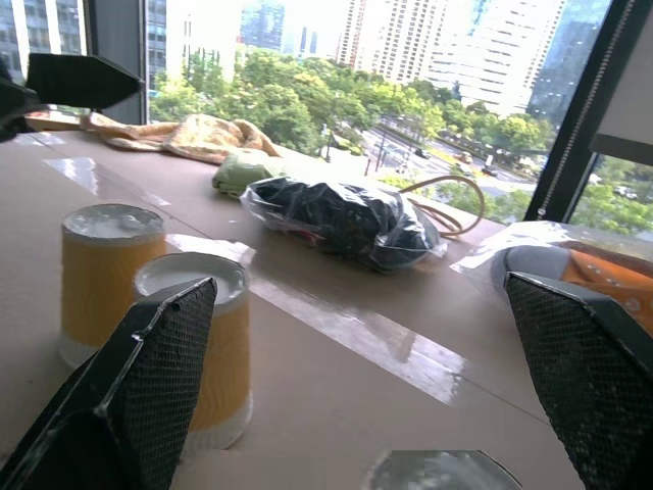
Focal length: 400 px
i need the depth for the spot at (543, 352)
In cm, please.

around 8.4 centimeters

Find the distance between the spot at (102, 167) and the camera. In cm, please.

around 57.3 centimeters

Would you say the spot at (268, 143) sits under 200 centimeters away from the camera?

yes

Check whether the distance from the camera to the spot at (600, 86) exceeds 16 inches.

yes

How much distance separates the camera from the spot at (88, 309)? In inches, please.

around 8.4 inches

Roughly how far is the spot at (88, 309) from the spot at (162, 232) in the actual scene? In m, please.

around 0.056 meters

